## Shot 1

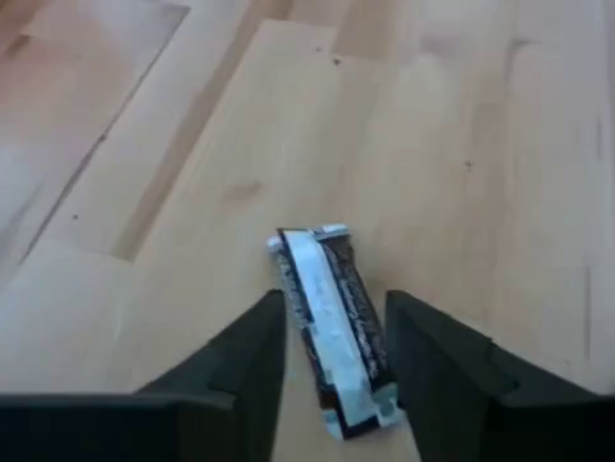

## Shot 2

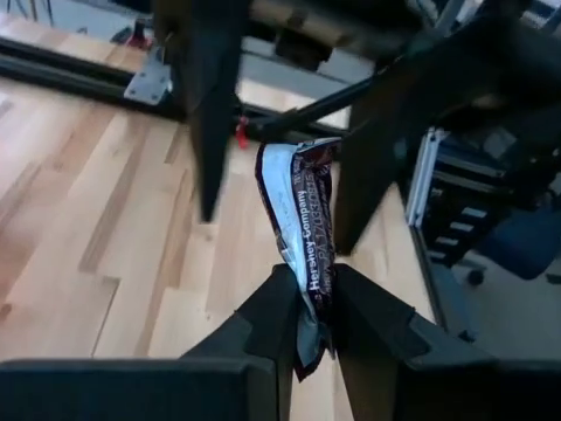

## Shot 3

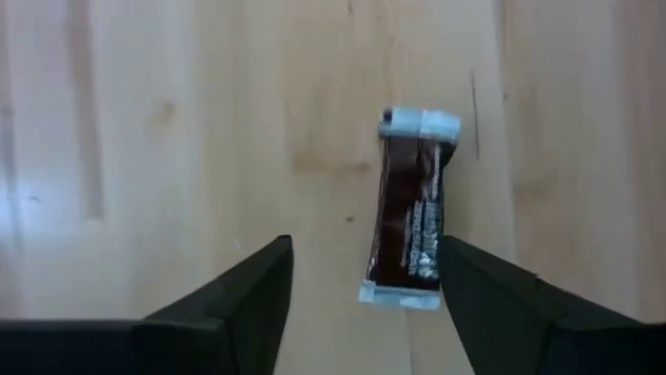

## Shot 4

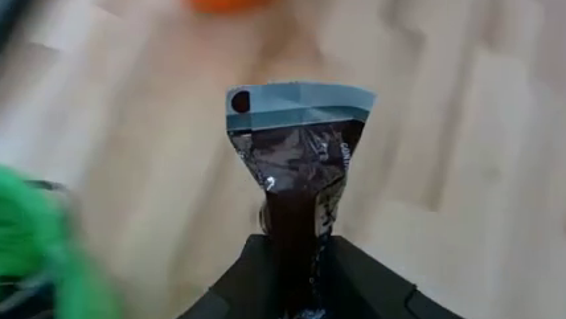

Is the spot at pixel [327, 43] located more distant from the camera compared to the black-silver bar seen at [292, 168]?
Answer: yep
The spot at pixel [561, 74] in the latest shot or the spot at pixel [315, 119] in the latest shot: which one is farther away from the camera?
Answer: spot at pixel [561, 74] in the latest shot
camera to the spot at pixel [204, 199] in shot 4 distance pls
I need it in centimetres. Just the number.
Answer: 33.0
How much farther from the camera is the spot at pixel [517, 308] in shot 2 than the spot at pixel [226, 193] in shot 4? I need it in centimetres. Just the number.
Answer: 140.3
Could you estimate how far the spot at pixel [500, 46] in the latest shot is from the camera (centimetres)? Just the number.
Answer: 37.8
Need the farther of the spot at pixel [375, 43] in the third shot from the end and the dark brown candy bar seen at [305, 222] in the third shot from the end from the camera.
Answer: spot at pixel [375, 43] in the third shot from the end
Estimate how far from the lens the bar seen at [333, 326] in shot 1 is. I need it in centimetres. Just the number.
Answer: 13.0
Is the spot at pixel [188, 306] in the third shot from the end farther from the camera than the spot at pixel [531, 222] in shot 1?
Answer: yep
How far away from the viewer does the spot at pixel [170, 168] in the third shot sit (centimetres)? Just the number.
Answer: 15.6
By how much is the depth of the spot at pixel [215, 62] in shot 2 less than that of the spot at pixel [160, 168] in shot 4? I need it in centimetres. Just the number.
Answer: 22.8
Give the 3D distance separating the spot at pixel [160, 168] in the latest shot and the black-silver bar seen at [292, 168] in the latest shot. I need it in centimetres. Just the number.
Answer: 27.1
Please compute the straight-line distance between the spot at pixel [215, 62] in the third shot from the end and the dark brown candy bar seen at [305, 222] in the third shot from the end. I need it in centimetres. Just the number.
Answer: 5.5
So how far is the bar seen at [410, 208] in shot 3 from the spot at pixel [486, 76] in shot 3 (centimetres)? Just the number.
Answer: 7.0
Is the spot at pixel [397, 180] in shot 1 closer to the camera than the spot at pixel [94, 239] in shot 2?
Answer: yep
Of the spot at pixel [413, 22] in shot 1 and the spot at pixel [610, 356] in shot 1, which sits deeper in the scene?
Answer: spot at pixel [413, 22] in shot 1
